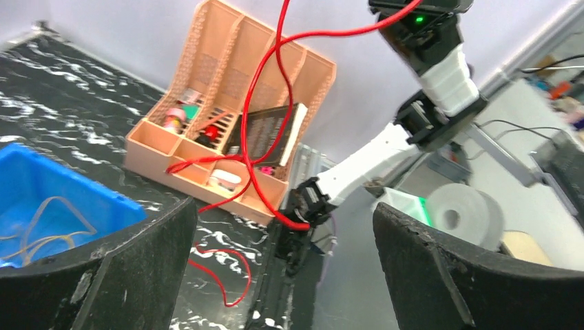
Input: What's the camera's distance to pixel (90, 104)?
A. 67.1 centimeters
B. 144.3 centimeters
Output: A
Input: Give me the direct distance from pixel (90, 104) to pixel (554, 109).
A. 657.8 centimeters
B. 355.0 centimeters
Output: B
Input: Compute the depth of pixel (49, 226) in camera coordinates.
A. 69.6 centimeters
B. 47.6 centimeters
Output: B
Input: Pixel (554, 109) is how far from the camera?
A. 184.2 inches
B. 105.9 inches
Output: B
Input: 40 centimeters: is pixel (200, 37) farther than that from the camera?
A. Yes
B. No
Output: A
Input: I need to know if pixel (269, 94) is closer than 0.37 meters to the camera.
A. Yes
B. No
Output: B
